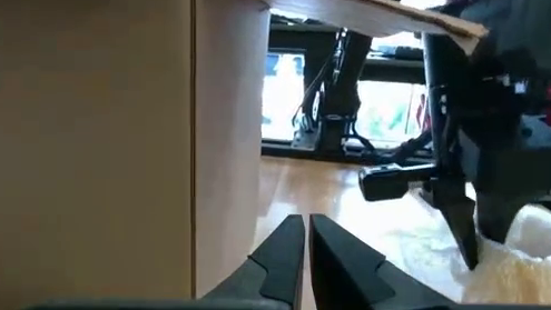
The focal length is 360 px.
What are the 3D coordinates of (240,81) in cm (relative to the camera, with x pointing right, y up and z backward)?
(-2.3, 4.9, -24.6)

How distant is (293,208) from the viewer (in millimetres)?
488

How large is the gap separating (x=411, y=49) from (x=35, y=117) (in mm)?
647

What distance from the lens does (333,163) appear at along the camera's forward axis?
655mm

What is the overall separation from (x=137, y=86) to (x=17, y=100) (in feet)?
0.20

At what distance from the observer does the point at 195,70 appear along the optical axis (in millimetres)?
166

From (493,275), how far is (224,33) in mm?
283

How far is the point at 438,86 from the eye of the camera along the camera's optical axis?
0.902ft

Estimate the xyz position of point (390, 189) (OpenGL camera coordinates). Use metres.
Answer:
(0.091, -0.028, -0.285)

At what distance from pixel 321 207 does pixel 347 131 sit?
0.789 feet

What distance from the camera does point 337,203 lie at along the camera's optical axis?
510 millimetres

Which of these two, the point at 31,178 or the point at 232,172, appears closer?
the point at 31,178

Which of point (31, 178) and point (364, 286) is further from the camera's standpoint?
point (31, 178)

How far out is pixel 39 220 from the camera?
0.20 m

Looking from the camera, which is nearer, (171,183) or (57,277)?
(171,183)

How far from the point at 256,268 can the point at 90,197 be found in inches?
5.97

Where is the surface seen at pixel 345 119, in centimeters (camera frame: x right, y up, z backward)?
(13.3, 6.7, -69.1)

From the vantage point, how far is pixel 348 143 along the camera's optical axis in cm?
68.5

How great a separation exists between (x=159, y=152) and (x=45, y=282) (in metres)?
0.12

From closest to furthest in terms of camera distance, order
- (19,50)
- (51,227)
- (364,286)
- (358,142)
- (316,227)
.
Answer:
(364,286) < (316,227) < (19,50) < (51,227) < (358,142)

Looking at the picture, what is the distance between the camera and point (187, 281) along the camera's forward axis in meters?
0.20

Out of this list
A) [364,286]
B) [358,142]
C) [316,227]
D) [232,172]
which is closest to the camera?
[364,286]

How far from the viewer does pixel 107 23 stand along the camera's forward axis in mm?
158
